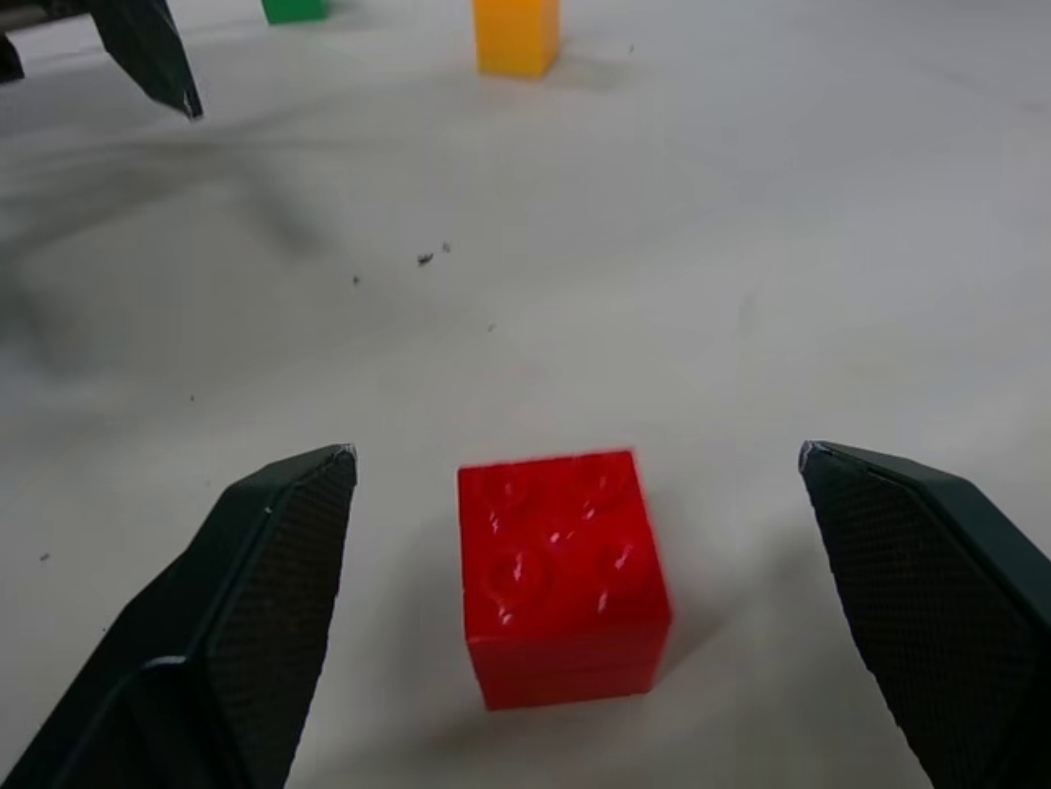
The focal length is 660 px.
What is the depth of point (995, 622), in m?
0.061
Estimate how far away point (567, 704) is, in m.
0.106
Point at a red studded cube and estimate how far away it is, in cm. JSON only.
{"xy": [567, 609], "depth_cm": 8.8}
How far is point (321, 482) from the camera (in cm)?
8.5
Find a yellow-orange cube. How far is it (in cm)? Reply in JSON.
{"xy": [516, 32], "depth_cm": 26.7}
